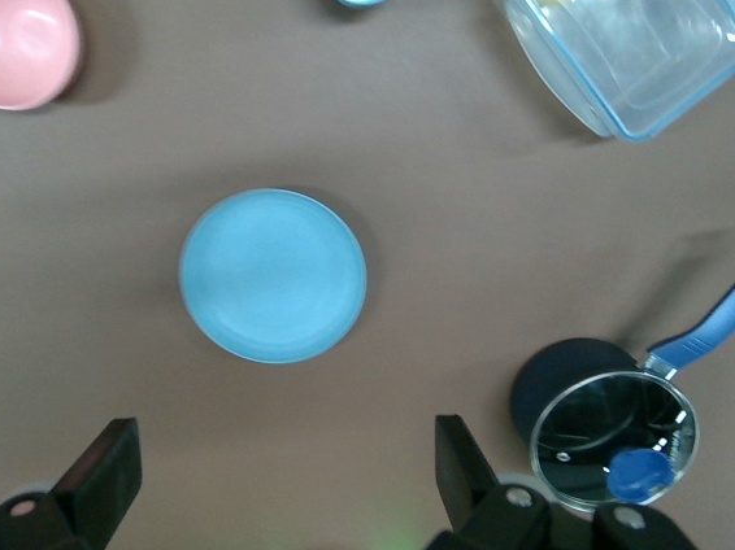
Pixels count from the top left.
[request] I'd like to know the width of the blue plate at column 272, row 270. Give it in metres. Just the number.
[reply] 0.207
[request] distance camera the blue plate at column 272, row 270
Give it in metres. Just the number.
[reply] 0.565
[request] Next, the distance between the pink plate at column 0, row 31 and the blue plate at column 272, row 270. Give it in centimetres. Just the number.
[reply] 36.4
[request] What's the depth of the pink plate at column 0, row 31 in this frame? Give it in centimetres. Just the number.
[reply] 49.5
